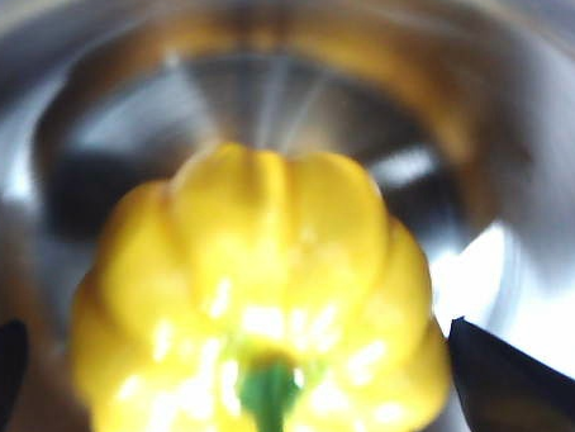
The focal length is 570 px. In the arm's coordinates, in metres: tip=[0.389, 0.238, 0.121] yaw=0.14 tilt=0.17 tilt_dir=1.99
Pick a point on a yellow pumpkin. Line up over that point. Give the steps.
Yellow pumpkin: pixel (259, 394)
Where the gripper would land: (241, 338)
Error right in the picture: about 0.004 m
Error up in the picture: about 0.001 m
Picture right, in the arm's axes = (cos(yaw), sin(yaw)) = (cos(0.14), sin(0.14)) = (0.990, 0.140)
Picture up, in the arm's axes = (-sin(yaw), cos(yaw)) = (-0.140, 0.990)
Move = error right * picture right + error up * picture up = 0.004 * (0.990, 0.140) + 0.001 * (-0.140, 0.990) = (0.004, 0.002) m
Target = tip + move = (0.389, 0.238) + (0.004, 0.002) = (0.393, 0.240) m
Distance to move = sqrt(0.004^2 + 0.002^2) = 0.004 m
Lined up before the move (within 0.02 m)? 0.004 < 0.02, so yes
